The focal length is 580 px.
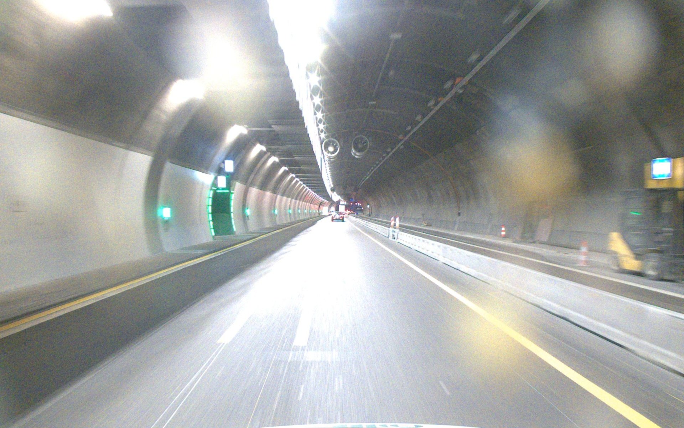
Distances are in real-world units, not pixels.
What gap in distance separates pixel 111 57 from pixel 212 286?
17.0 feet

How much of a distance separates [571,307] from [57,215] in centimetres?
1041

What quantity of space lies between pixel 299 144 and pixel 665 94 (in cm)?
2139

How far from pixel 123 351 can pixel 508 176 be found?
3093 centimetres

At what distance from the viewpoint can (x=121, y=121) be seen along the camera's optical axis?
48.2 feet

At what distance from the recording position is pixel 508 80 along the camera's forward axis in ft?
79.5

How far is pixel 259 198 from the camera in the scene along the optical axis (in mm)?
46010

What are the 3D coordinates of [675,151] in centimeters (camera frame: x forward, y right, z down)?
(1783, 1018, -175)

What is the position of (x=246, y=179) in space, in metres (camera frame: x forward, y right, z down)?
(37.18, -6.56, -1.91)

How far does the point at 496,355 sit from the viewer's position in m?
6.21

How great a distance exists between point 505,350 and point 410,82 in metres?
25.4

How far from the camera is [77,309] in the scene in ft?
28.2

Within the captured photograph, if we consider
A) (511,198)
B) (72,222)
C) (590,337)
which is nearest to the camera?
(590,337)

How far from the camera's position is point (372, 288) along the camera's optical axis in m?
11.3

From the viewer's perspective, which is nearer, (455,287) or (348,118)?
(455,287)

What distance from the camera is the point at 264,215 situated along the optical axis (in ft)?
164

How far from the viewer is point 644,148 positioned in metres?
19.4

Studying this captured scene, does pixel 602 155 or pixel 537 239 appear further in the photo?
pixel 537 239

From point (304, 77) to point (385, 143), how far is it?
34.1 meters

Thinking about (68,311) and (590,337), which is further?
(68,311)

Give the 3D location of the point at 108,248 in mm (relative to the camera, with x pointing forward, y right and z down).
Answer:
(14893, -6204, 940)

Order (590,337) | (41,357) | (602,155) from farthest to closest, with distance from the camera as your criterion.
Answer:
(602,155), (590,337), (41,357)

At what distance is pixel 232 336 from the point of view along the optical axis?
6.97 m
